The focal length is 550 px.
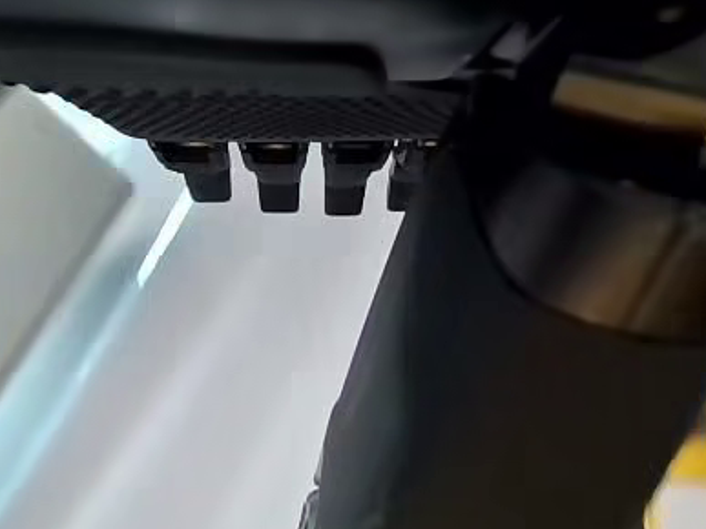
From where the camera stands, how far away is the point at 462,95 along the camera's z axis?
67 mm

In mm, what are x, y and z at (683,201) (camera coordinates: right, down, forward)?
(29, -6, 51)

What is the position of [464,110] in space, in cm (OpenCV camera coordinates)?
(1.2, -1.7, 6.1)

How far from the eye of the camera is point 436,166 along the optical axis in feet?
0.205

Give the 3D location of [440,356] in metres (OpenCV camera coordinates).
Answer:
(0.010, 0.010, 0.063)

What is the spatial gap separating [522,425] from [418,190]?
29 mm

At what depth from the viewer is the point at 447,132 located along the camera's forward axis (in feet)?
0.205

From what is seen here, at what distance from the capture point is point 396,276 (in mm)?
70

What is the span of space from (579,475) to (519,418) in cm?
1.0

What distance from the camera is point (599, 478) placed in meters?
0.065

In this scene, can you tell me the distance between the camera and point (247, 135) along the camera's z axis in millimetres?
90

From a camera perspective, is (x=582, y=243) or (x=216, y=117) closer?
(x=582, y=243)

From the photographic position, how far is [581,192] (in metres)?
0.052

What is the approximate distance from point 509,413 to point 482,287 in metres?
0.015

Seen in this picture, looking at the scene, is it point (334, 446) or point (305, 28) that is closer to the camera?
point (305, 28)

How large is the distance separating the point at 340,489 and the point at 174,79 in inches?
2.41

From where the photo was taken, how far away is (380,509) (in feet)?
0.244

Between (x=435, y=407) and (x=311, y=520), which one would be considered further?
(x=311, y=520)

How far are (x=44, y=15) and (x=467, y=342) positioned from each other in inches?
2.11

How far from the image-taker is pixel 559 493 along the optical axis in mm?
66
